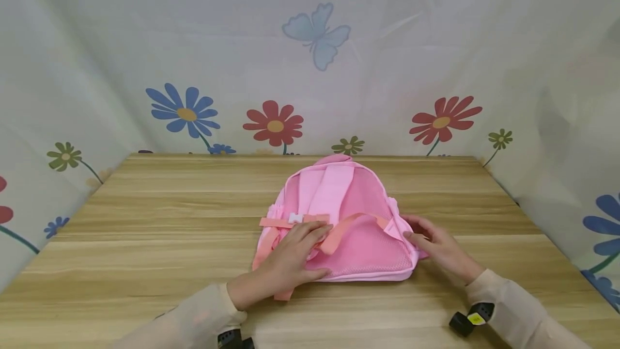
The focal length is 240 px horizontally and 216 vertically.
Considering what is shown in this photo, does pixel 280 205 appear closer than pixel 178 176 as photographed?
Yes

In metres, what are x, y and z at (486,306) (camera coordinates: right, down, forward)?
(0.235, 0.199, 0.327)

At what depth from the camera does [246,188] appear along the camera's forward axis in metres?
0.578

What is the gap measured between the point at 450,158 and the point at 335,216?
0.483 m

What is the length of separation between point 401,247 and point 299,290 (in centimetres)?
19.2

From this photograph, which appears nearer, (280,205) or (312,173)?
(280,205)

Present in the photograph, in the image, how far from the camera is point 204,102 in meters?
0.541

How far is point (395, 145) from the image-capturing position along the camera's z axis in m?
0.680

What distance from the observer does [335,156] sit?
2.012ft

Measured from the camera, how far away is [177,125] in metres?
0.595

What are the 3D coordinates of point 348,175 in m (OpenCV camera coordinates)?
(0.074, -0.001, 0.539)

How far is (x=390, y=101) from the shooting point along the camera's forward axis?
559 mm

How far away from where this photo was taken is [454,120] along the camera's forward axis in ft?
2.010

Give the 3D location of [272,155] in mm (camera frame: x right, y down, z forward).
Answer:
(-125, -64, 687)

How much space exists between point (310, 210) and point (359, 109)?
0.989ft

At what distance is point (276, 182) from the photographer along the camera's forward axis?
0.600m

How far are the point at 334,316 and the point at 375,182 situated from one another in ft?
0.948

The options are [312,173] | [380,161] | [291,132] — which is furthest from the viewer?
[380,161]

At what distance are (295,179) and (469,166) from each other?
512 mm

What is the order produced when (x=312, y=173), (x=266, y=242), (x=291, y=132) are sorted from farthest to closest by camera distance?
(x=291, y=132)
(x=312, y=173)
(x=266, y=242)

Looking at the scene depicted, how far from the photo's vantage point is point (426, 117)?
602mm

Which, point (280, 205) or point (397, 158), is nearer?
point (280, 205)

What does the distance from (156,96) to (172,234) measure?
0.340 m
